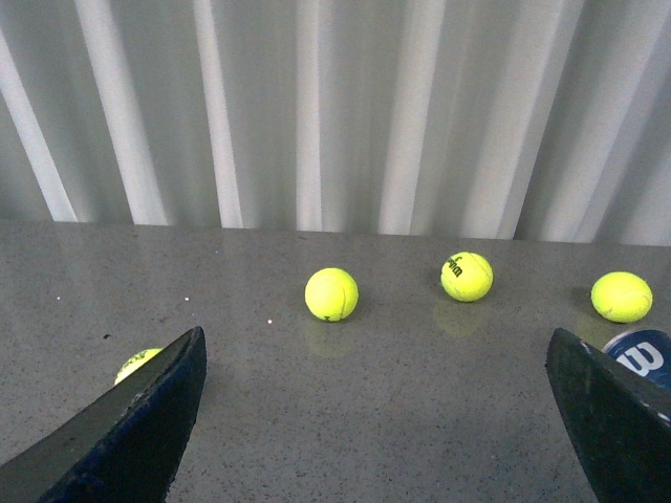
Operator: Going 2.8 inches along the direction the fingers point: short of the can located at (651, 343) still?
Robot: Yes
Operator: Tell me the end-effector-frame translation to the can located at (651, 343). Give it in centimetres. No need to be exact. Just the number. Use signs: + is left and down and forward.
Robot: [-23, 15, 16]
